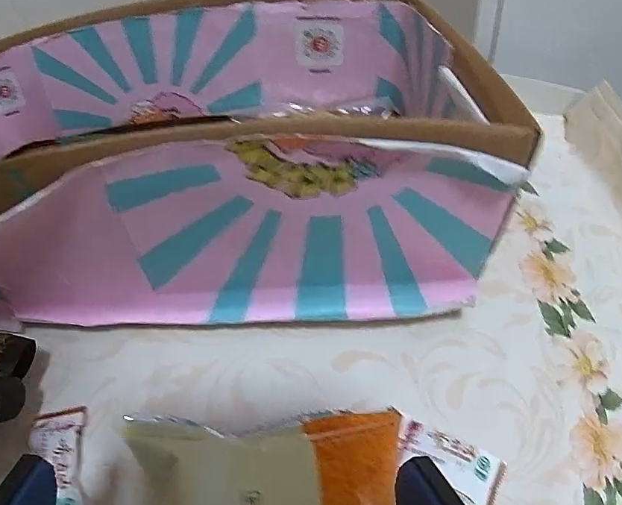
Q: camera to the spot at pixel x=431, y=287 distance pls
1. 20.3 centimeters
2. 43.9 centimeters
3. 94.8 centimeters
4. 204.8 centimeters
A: 1
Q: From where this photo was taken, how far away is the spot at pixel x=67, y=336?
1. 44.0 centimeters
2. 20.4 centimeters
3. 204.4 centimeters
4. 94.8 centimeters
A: 2
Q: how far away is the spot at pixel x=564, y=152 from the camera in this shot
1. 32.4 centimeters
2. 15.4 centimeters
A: 1
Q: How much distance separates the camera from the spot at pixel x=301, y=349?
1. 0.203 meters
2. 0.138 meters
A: 1
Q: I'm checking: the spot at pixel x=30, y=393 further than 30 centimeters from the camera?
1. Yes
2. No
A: 2
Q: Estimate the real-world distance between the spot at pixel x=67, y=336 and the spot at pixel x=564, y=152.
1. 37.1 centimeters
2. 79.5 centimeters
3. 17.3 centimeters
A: 1
